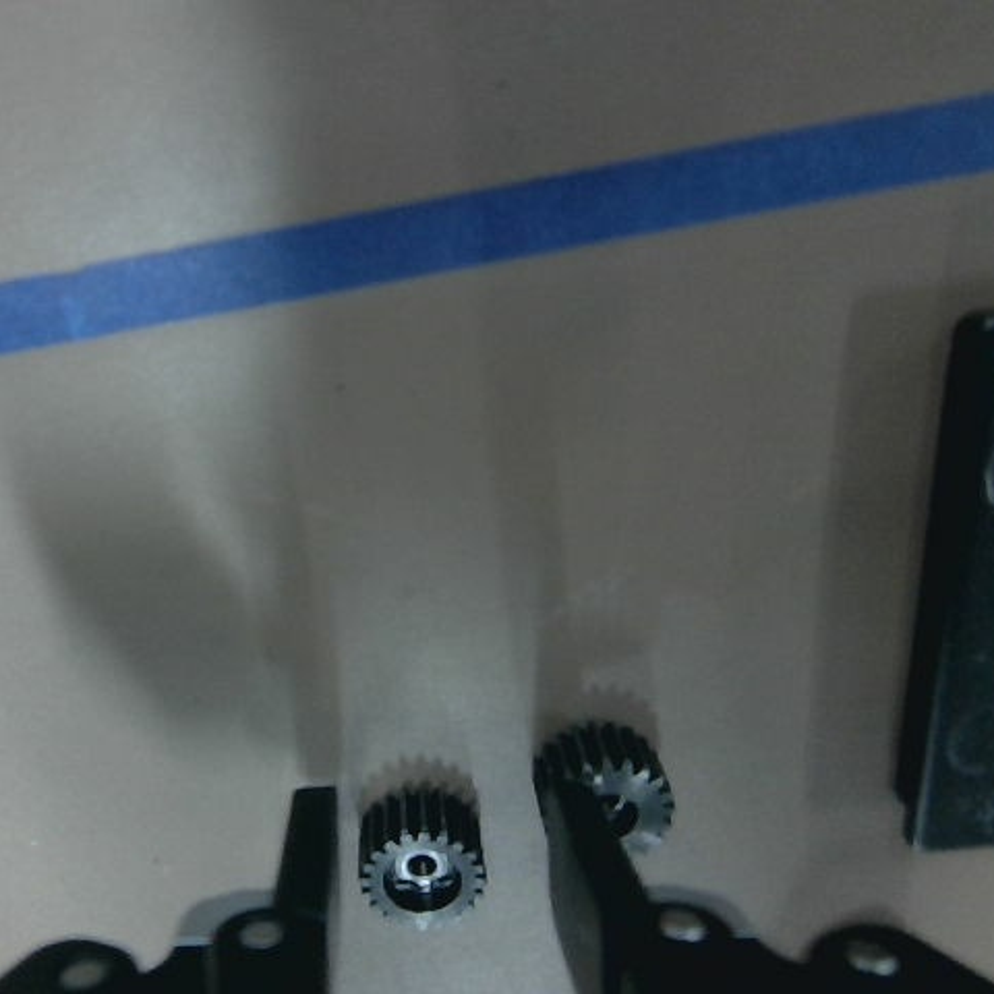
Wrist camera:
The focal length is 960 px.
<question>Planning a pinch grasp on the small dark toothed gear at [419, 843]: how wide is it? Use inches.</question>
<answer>0.8 in</answer>
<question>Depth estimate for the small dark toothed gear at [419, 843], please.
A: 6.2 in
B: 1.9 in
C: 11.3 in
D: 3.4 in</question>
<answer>A: 6.2 in</answer>
